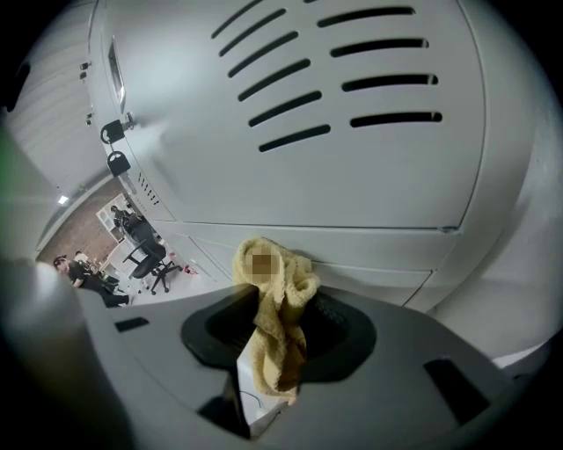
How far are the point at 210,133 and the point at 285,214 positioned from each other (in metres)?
0.06

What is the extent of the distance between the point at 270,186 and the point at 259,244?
0.05 meters

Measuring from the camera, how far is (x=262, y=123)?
0.04 m

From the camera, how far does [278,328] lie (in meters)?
0.08

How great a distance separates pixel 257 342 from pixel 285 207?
0.10 m

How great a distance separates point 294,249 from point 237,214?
0.156 feet

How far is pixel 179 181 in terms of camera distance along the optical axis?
0.316ft

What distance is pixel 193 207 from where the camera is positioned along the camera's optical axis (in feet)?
0.38

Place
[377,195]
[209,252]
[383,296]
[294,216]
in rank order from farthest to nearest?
[209,252] > [383,296] > [294,216] > [377,195]

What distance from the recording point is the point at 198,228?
0.15m

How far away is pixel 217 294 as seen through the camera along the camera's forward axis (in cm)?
7.3

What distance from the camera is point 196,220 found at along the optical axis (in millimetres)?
131

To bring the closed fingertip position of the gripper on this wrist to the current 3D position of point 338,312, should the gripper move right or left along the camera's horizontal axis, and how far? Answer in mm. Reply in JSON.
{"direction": "right", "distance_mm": 38}

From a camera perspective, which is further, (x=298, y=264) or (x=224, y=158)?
(x=298, y=264)

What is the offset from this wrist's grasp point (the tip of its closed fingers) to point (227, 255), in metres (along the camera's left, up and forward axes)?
(0.060, 0.009, 0.054)

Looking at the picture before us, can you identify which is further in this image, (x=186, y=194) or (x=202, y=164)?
(x=186, y=194)

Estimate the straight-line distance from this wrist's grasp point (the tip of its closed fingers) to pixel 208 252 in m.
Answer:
0.14

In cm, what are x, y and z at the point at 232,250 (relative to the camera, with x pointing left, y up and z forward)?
(5.1, -3.2, 14.0)

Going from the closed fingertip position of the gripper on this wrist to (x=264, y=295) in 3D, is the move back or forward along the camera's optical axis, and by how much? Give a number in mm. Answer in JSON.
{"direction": "back", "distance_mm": 24}

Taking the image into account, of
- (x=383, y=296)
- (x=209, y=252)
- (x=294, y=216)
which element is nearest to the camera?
(x=294, y=216)

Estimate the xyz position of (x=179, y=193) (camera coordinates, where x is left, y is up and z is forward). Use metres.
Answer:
(0.098, 0.026, 0.111)

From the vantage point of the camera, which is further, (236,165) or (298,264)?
(298,264)

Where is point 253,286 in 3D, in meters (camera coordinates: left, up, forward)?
(0.018, -0.045, 0.085)

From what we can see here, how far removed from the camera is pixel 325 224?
0.06 meters

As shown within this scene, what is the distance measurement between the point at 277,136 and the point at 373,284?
0.10 m

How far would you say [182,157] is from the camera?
2.93 inches

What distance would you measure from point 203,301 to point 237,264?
0.106ft
